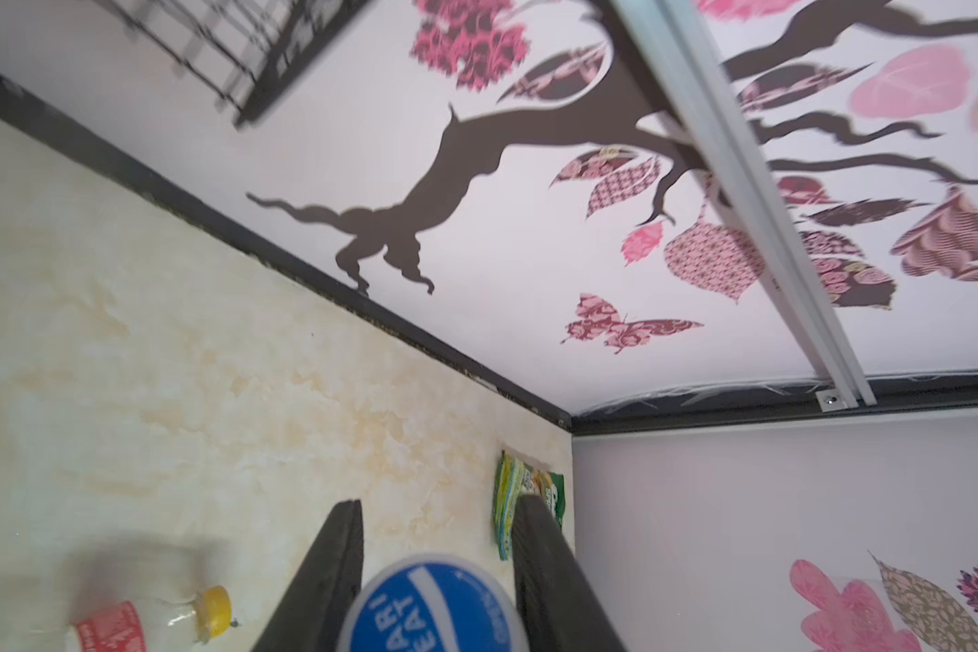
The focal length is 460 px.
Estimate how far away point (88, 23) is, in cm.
34.0
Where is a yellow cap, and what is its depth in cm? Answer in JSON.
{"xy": [212, 602], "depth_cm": 33.9}
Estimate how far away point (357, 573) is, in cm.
8.7
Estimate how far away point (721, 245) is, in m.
0.47
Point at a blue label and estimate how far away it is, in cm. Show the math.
Pixel: (431, 633)
Opposite edges: (352, 630), (509, 630)
Size in pixels = 509 - 352 = 157 px
Actual size ~ 2.4 cm
Distance from the camera = focal length * actual size / size in pixels = 460 * 2.4 / 157 = 7.0 cm
